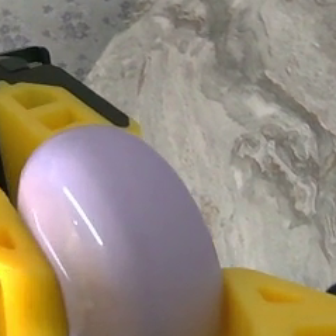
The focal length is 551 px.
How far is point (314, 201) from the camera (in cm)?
38.5
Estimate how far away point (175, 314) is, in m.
0.08
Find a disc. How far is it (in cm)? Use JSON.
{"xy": [121, 259], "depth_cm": 8.0}
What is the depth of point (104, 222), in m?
0.08
